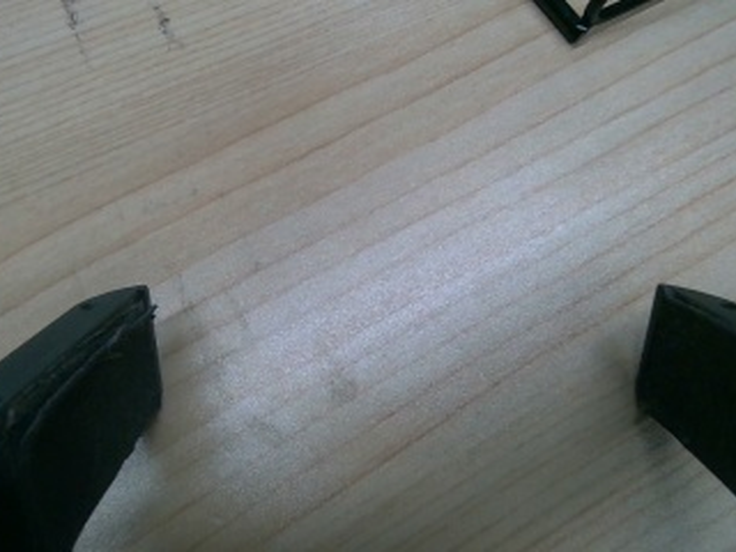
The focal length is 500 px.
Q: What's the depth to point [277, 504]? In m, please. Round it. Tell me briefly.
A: Point [277, 504] sits about 0.09m away.
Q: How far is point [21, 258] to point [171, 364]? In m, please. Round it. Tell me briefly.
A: Somewhere around 0.04m.
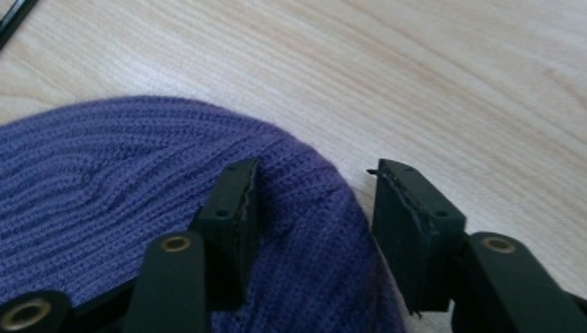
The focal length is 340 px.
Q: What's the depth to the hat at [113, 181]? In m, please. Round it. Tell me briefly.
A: The hat at [113, 181] sits about 0.10m away.
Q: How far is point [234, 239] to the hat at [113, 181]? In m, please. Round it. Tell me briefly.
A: Somewhere around 0.05m.
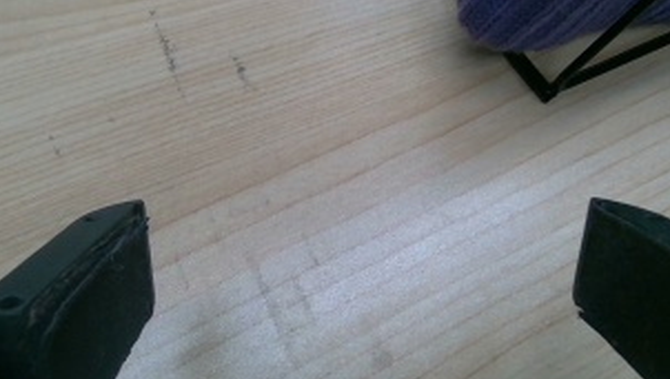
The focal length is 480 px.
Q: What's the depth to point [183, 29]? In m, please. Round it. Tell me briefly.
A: Point [183, 29] sits about 0.17m away.
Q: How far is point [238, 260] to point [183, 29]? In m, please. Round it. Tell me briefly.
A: Somewhere around 0.09m.
